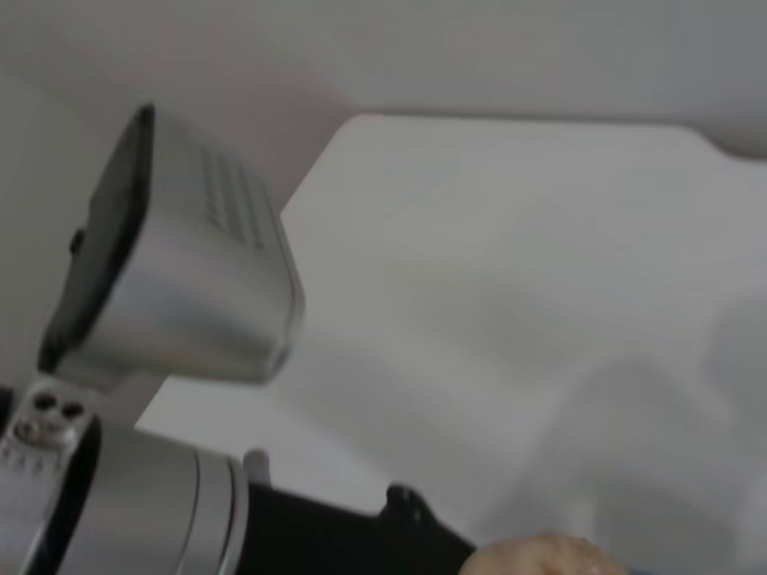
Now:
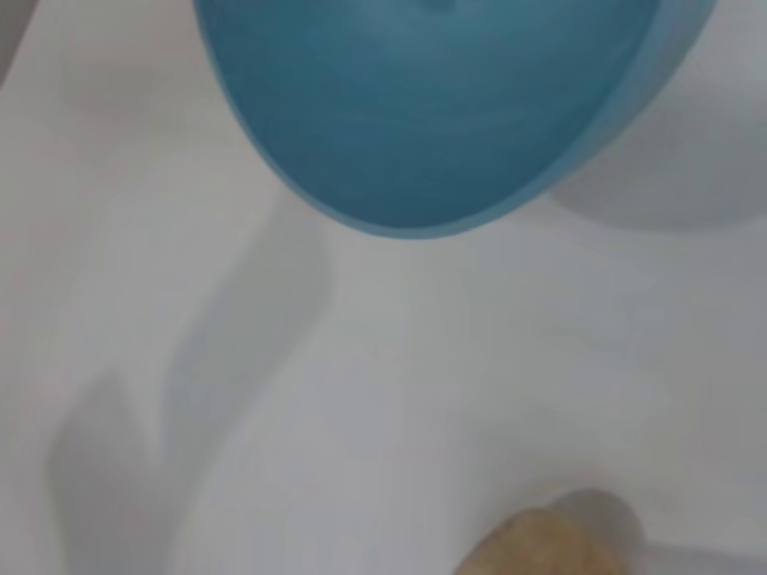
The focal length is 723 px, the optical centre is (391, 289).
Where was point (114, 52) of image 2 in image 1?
[313, 325]
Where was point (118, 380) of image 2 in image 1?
out of view
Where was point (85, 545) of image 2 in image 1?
out of view
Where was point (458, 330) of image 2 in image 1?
out of view
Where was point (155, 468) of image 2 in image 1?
out of view
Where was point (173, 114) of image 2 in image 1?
[362, 396]
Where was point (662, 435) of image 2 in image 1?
out of view
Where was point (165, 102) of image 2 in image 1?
[357, 383]
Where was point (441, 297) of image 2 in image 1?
out of view
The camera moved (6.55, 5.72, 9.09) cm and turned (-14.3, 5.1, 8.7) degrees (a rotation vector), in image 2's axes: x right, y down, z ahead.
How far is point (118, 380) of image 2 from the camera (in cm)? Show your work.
Same point in image 1: out of view, so can't triangulate
Depth by eye: about 39.9 cm
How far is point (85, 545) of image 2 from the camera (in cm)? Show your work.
Same point in image 1: out of view, so can't triangulate
Depth by eye: about 37.9 cm
